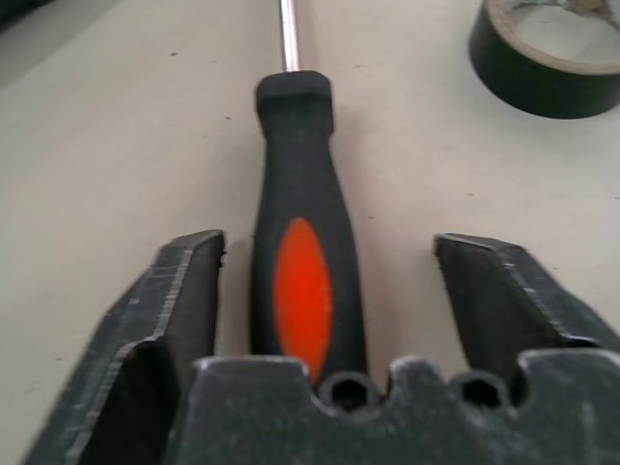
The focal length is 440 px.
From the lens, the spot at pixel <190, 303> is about 7.8 centimetres away.
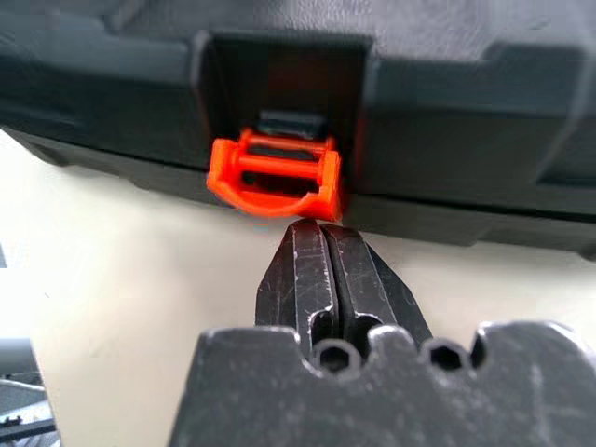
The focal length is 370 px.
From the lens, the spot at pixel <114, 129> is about 9.5 centimetres away.
